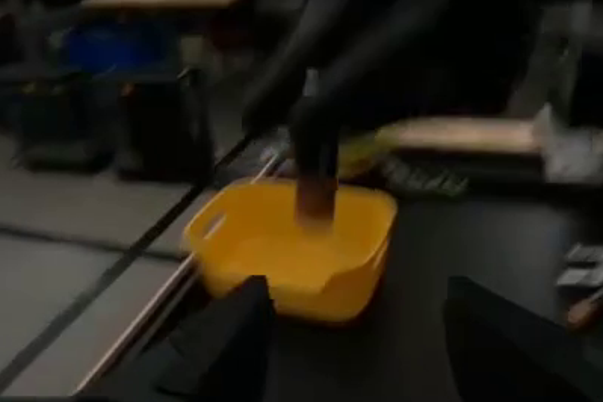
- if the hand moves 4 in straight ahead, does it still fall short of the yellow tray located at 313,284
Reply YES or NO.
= YES
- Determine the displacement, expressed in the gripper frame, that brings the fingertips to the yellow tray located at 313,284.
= left 0.2 in; down 4.2 in; forward 8.1 in
